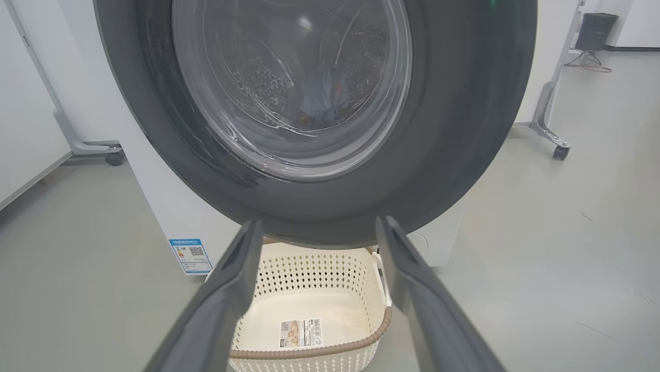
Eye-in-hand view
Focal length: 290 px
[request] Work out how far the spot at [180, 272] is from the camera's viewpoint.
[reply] 27.2 inches
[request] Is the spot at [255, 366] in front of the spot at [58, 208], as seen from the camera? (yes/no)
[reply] yes
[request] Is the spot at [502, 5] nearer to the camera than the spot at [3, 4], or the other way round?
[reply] the spot at [502, 5]
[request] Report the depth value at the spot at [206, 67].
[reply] 17.6 inches
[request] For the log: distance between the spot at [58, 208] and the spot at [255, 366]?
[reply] 36.8 inches
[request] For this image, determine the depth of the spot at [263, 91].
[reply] 20.3 inches
